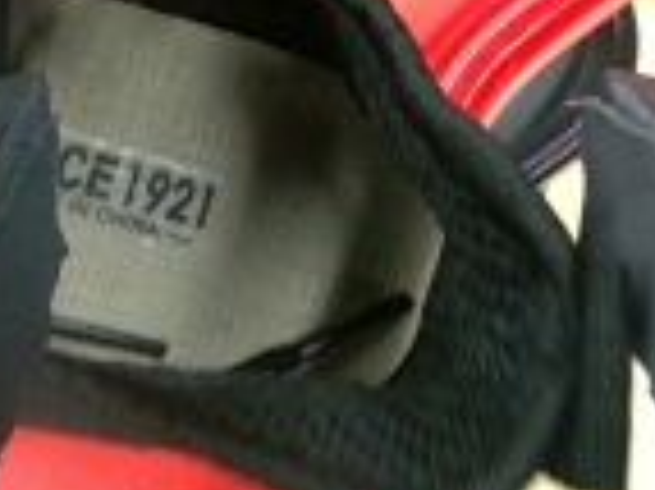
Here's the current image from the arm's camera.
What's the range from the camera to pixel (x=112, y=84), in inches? The camera is 6.6 inches from pixel (x=112, y=84).
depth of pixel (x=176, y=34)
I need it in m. About 0.167 meters.
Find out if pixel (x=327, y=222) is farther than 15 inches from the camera no
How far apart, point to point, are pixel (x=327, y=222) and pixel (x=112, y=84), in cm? Just about 4.5 centimeters.
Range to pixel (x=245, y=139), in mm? 174 millimeters from the camera.
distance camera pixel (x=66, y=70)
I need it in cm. Roughly 16.7 centimeters from the viewpoint.
